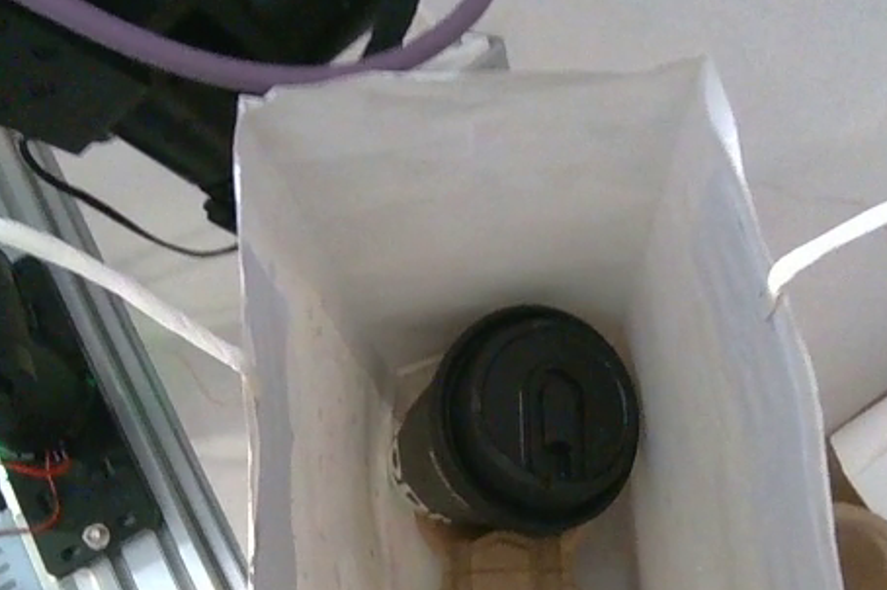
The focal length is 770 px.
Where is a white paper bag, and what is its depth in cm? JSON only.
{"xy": [411, 206], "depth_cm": 22.9}
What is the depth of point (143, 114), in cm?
23.9
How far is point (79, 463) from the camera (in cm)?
43.5
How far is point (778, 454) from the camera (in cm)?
17.4
